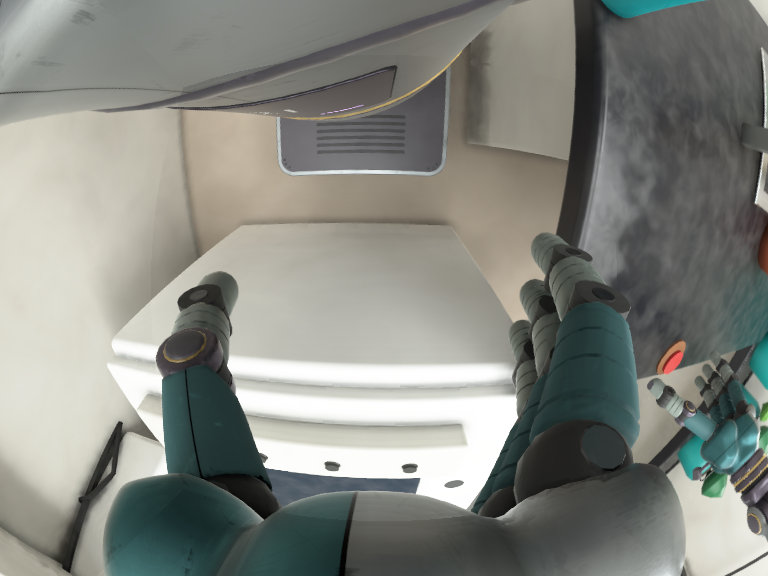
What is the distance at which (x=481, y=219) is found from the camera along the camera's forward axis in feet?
4.008

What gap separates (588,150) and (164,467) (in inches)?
47.69

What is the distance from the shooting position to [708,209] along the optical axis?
10.02 inches

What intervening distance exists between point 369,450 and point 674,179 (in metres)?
0.622

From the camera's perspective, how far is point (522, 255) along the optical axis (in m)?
1.301

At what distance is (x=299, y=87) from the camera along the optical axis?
111 mm

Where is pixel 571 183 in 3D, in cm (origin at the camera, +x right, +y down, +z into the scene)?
(22.7, -12.6, 29.4)

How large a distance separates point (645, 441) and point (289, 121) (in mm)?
2469

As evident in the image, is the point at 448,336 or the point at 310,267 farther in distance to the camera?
the point at 310,267

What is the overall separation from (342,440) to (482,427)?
26.5 centimetres

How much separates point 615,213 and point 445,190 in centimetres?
94.3

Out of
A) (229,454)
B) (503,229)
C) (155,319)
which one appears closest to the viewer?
(229,454)

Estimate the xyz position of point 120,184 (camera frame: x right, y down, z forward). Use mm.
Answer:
(-923, -363, 704)

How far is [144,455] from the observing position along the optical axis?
0.623 metres

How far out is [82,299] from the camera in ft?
1.889

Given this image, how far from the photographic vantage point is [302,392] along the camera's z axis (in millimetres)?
474

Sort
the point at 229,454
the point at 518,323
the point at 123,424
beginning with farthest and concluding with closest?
1. the point at 123,424
2. the point at 518,323
3. the point at 229,454

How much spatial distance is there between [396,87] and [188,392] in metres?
0.237

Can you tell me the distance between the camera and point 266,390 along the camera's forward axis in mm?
470

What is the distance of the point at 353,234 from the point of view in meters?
1.084

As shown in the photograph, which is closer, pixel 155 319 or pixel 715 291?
pixel 715 291

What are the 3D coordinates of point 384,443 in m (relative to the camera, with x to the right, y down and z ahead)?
(0.001, 0.262, 0.454)

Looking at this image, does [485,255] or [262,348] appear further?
[485,255]
